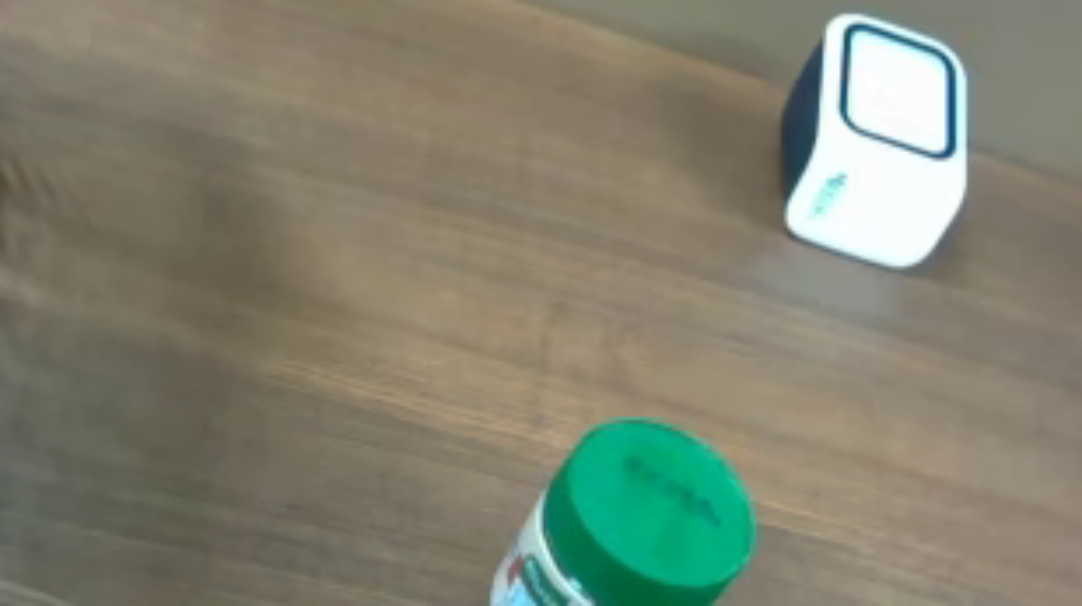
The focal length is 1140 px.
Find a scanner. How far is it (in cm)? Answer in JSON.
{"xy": [873, 141], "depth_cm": 61.7}
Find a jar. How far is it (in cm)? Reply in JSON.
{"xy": [628, 558], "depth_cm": 35.2}
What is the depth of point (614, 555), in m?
0.352
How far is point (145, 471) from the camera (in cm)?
42.6
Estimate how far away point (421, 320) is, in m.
0.522
